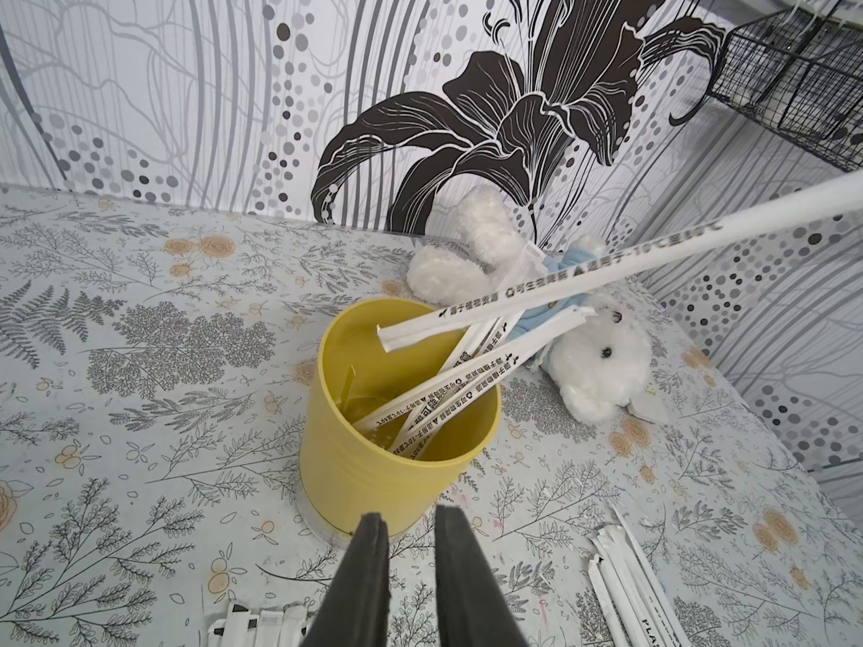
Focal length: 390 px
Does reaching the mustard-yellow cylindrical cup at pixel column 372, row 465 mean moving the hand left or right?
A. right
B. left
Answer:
B. left
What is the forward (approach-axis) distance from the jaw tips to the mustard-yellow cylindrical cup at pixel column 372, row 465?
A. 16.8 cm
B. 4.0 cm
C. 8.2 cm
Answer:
C. 8.2 cm
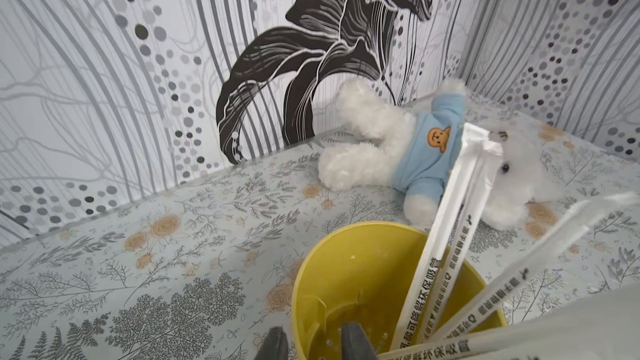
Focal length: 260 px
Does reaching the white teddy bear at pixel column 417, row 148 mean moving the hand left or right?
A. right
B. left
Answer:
A. right
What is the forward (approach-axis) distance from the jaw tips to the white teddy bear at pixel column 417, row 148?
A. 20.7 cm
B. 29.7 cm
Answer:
B. 29.7 cm
